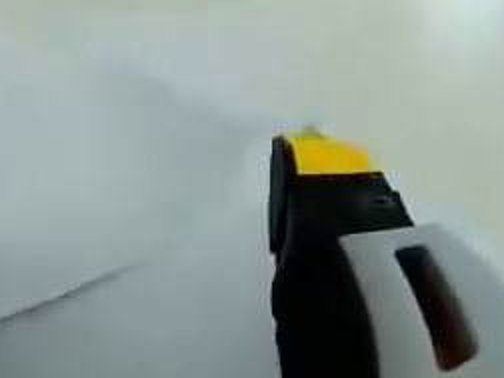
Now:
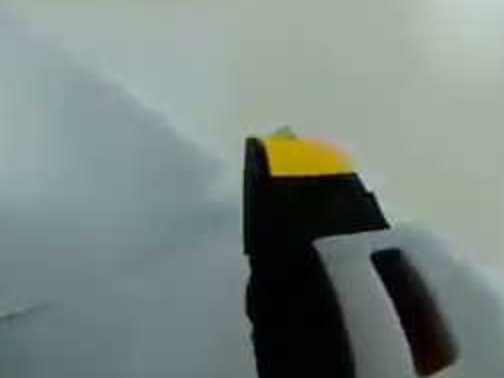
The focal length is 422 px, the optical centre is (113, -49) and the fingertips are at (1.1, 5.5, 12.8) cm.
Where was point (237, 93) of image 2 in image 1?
[247, 93]
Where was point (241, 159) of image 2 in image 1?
[267, 157]
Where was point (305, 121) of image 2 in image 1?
[325, 120]
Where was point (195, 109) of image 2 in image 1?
[209, 112]
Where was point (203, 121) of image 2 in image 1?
[220, 123]
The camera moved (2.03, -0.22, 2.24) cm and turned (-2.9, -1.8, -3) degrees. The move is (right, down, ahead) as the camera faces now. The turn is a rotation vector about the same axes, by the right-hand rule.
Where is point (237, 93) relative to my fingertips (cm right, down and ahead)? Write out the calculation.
In image 1: (247, 93)
Lens distortion: too large to triangulate
Estimated depth: about 17.3 cm
Right of the camera: about 5.5 cm
Down from the camera: about 6.2 cm
Offset = (right, down, depth) - fingertips = (5.5, 6.2, 17.3) - (1.1, 5.5, 12.8) = (4.4, 0.7, 4.5) cm
Is that point where the fingertips would close? no
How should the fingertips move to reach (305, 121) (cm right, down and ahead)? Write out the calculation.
In image 1: (325, 120)
Lens distortion: significant, but it mostly cancels in the depth
Corrected for the turn = (325, 120) rotated by (2.9, 1.8, 3) degrees = (329, 109)
Disparity in x = 329 - 305 = 24 px
Pixels from centre = 329 - 113 = 216 px
Depth = (focal length * move right - pixels from centre * move ahead) / disparity = (422 * 2.03 - 216 * 2.24) / 24 = (856.66 - 483.84) / 24 = 372.82 / 24 = 15.5 cm
Right of the camera: about 8.1 cm
Down from the camera: about 7.2 cm
Offset = (right, down, depth) - fingertips = (8.1, 7.2, 15.5) - (1.1, 5.5, 12.8) = (7.0, 1.7, 2.7) cm
Is that point where the fingertips would close? no
